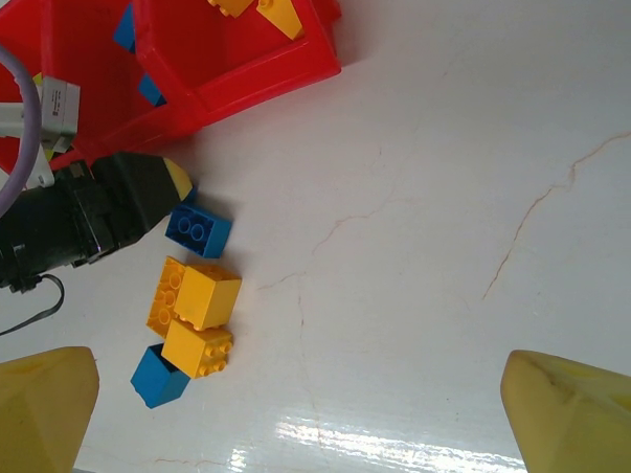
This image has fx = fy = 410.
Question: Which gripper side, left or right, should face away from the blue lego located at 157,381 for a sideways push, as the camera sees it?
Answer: Right

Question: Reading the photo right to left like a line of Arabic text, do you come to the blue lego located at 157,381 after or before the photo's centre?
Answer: After

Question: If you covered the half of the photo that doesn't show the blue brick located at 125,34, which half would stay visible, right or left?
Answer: Left

